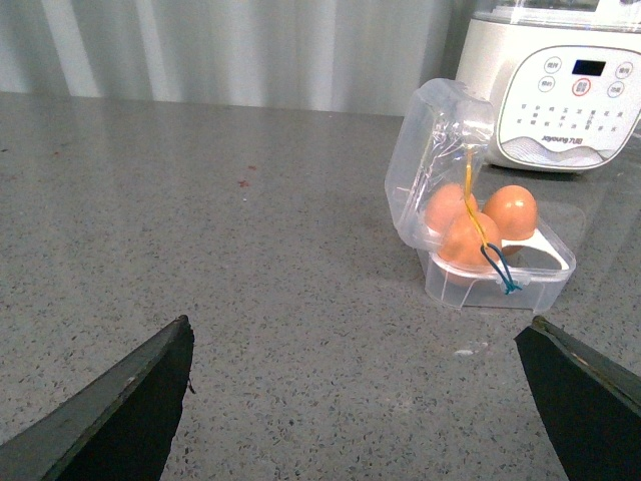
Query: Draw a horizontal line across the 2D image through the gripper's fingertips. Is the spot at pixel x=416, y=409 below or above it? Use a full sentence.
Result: The spot at pixel x=416, y=409 appears below the gripper's fingertips in the 2D image.
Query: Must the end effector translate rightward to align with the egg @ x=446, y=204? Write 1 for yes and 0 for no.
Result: 1
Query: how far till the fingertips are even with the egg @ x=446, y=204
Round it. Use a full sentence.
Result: In the pointing direction, the distance still to close between the jaws and the egg @ x=446, y=204 is 15cm.
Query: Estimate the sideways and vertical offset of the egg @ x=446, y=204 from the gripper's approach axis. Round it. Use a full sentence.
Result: The sideways and vertical offset from the gripper's axis to the egg @ x=446, y=204 is 7cm to the right and 3cm down.
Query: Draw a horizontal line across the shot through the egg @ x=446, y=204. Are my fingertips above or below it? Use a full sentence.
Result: In the shot, the fingertips are below the egg @ x=446, y=204.
